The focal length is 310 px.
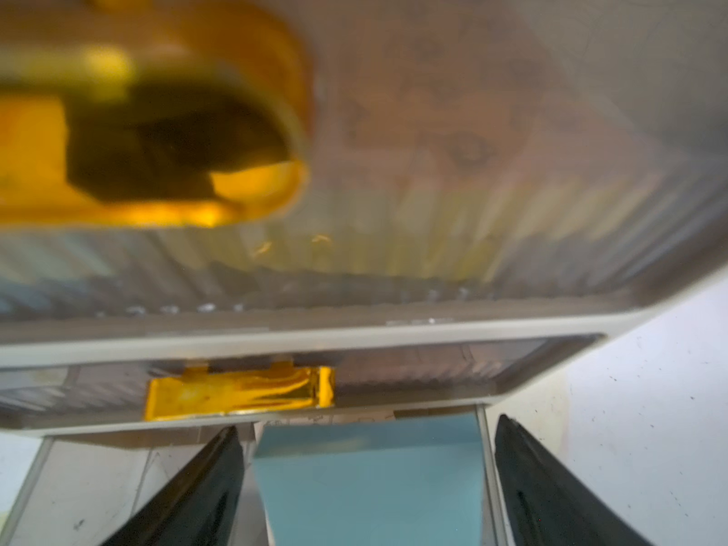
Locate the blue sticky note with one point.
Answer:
(369, 482)

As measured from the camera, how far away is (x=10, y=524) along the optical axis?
168 millimetres

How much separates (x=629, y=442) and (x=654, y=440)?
0.74 inches

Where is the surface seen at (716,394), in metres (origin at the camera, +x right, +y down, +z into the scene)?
(0.261, 0.084, 0.226)

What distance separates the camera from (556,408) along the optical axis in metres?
0.21

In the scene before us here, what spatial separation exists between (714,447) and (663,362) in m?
0.06

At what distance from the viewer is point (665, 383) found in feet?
0.75

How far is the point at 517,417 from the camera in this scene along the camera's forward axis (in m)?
0.21

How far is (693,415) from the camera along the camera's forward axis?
0.713ft

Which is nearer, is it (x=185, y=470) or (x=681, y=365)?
(x=185, y=470)

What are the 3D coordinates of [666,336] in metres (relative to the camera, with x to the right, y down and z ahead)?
(0.247, 0.048, 0.249)

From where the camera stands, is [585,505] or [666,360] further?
[666,360]

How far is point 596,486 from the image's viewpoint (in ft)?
0.63

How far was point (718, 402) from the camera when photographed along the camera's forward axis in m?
0.22

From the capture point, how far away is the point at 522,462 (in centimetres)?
8.7

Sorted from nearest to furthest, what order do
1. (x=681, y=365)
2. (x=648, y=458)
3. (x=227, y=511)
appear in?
1. (x=227, y=511)
2. (x=648, y=458)
3. (x=681, y=365)

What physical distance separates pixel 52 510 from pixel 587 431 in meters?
0.33

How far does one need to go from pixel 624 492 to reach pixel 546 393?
2.48 inches
